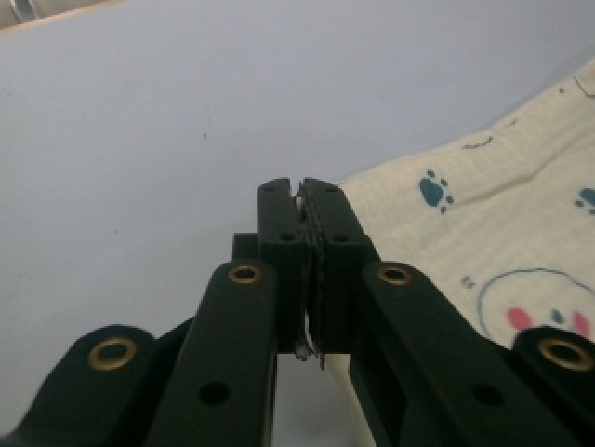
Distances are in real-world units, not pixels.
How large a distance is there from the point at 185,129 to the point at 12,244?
86 mm

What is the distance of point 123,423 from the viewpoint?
5.0 cm

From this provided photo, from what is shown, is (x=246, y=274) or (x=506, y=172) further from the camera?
(x=506, y=172)

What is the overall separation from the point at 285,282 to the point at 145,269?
80mm

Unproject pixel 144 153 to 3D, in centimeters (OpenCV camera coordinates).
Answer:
(-6.9, -3.1, 17.5)

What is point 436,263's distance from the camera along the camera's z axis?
0.493 feet

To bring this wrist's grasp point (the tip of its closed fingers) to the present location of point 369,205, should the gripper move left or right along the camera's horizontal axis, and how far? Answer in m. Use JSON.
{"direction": "right", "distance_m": 0.026}

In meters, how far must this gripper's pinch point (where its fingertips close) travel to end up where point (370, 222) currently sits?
0.052

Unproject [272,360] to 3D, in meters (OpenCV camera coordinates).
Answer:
(-0.004, 0.021, 0.061)

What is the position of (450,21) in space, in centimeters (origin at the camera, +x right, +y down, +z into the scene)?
(9.5, -12.6, 25.8)

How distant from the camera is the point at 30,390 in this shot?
0.117m

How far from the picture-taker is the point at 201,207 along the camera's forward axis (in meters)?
0.162

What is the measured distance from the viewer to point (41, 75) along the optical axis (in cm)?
19.7

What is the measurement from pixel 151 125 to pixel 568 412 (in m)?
0.181

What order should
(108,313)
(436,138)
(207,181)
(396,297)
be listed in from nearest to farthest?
(396,297) < (108,313) < (207,181) < (436,138)

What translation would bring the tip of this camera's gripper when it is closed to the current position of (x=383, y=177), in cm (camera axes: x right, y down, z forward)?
(3.4, -2.5, 5.8)

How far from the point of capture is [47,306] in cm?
13.3

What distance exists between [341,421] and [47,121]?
179mm

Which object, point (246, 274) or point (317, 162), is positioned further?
point (317, 162)

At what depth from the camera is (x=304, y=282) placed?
88 mm

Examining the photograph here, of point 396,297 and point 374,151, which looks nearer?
point 396,297

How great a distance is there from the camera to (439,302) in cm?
7.1

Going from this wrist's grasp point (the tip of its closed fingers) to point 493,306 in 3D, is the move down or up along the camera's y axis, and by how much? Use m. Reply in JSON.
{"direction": "down", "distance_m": 0.021}

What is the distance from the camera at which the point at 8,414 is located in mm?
113

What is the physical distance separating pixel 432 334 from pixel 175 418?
0.039 m

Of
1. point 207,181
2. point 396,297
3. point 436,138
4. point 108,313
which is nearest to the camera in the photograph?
point 396,297

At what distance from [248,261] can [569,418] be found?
0.183 ft
